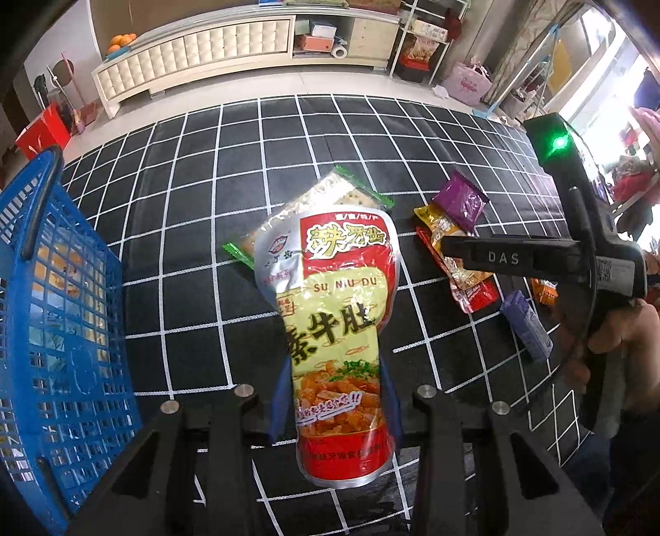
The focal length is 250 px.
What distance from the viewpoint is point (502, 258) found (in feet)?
0.409

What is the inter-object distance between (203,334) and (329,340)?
4.61 inches

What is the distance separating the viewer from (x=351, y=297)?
10.6cm

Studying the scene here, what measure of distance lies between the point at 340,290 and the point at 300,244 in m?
0.030

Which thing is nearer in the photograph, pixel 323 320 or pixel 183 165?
pixel 323 320

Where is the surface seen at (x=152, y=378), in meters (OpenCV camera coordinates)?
(-0.139, 0.078, 0.146)

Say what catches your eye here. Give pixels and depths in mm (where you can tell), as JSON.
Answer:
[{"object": "white cabinet", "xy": [198, 45]}, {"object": "black checked tablecloth", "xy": [185, 230], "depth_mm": 192}, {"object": "blue plastic basket", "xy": [62, 330]}]

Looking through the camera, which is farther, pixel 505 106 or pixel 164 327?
pixel 505 106

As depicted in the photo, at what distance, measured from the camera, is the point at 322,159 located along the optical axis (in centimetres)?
24.0

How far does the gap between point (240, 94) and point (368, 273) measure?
1.281 meters

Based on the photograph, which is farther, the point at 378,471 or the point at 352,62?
the point at 352,62

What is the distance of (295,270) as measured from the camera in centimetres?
11.3

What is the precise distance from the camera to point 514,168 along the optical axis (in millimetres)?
306

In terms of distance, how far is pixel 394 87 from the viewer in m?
1.117

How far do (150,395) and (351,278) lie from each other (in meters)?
0.177

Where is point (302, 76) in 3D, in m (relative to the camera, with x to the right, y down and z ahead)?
(-0.170, -1.077, 1.035)

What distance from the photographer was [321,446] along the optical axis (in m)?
0.085

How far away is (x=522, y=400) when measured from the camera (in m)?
0.178
